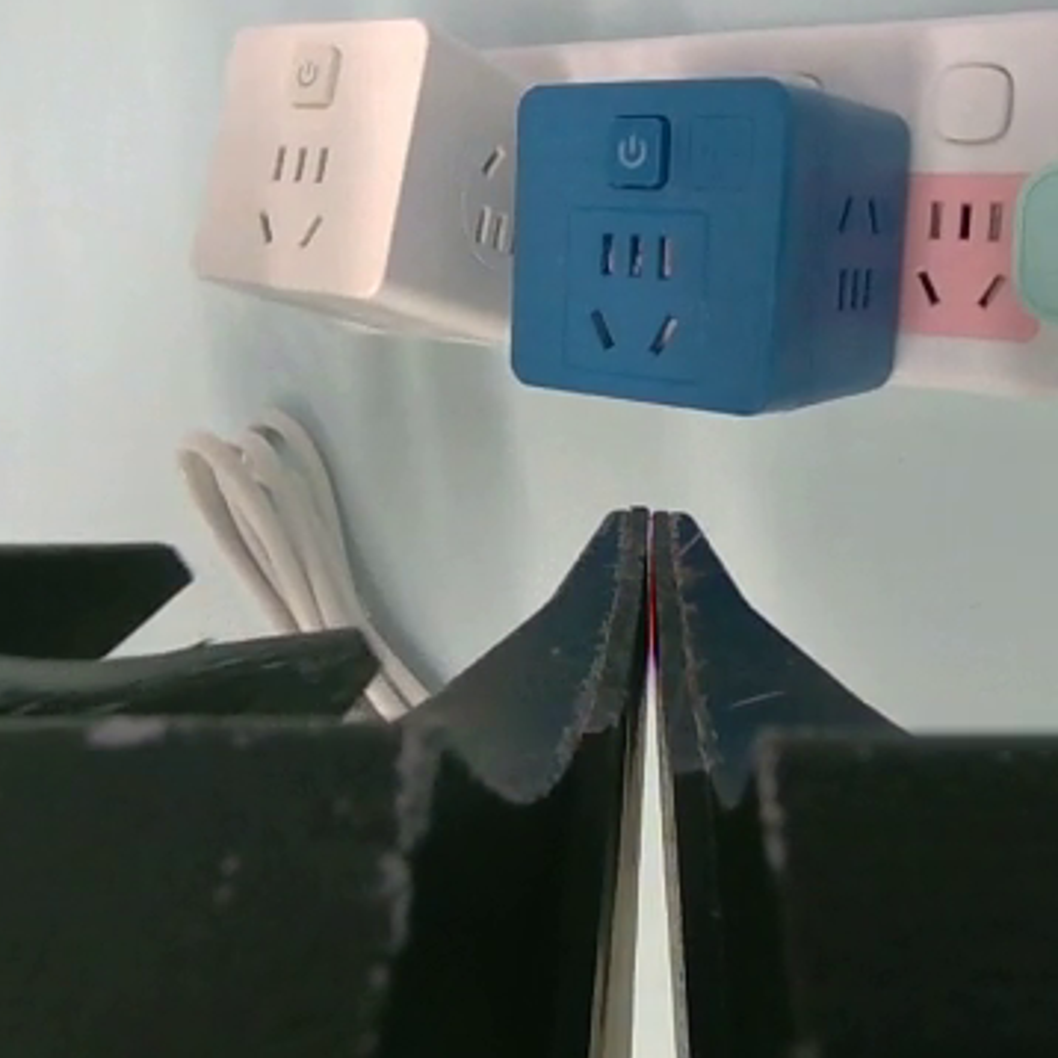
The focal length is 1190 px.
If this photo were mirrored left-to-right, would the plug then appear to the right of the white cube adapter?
no
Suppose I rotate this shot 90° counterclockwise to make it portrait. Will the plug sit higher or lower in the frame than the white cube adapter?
higher
